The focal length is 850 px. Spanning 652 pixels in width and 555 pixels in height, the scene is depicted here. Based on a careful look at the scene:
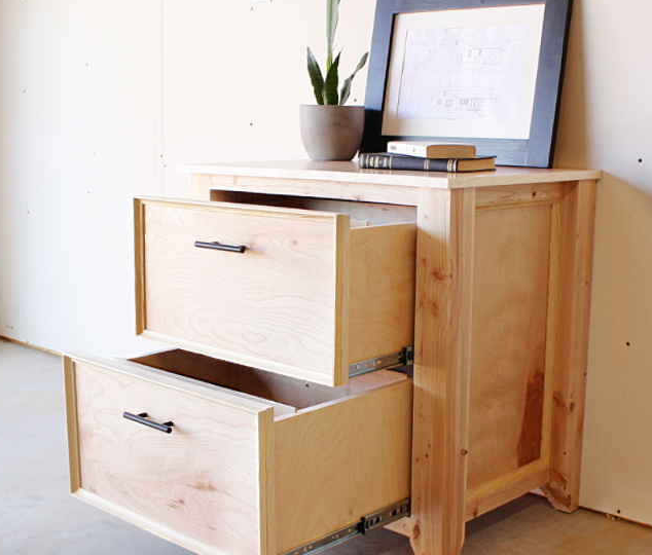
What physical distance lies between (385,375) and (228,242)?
40 centimetres

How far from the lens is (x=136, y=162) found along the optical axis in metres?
2.38

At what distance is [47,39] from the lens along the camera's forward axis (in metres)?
2.59

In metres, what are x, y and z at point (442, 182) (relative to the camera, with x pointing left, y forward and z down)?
(-0.17, 1.22, -0.14)

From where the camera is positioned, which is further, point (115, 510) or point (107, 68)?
point (107, 68)

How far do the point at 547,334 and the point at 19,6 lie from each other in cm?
200

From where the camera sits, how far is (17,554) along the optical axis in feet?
4.69

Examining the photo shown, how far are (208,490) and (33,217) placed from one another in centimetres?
182

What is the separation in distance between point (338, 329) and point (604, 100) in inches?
28.9

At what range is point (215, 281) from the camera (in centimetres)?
131

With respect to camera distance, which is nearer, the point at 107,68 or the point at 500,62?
the point at 500,62

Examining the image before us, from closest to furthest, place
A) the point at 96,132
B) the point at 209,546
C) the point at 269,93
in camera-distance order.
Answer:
the point at 209,546 < the point at 269,93 < the point at 96,132

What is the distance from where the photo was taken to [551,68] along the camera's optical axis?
153 centimetres

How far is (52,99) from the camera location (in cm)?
260

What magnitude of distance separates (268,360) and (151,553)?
0.44 meters

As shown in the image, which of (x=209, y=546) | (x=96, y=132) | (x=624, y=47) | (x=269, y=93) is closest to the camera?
(x=209, y=546)

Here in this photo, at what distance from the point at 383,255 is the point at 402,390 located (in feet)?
0.73

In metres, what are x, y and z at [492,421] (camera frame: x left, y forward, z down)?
(-0.29, 1.46, 0.25)

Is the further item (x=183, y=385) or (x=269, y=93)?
(x=269, y=93)

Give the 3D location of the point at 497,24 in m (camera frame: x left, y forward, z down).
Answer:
(-0.33, 1.60, -0.48)

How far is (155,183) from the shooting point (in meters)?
2.33

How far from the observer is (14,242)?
284 centimetres

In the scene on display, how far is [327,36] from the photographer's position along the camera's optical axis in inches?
68.5
